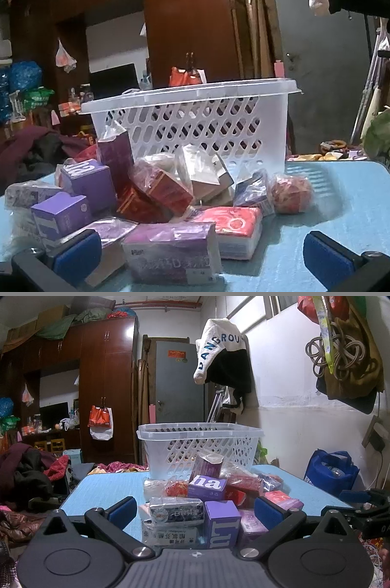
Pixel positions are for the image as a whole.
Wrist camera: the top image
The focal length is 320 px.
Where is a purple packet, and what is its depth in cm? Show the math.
Pixel: (173, 252)
Edge pixels: (124, 258), (218, 251)
Span in the image = sqrt((218 - 124)^2 + (258 - 251)^2) = 94 px
Actual span ≈ 6.7 cm
Distance = focal length * actual span / span in the image = 320 * 6.7 / 94 = 22.8 cm
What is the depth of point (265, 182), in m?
0.301
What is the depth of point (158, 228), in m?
0.220
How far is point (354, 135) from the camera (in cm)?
179.5
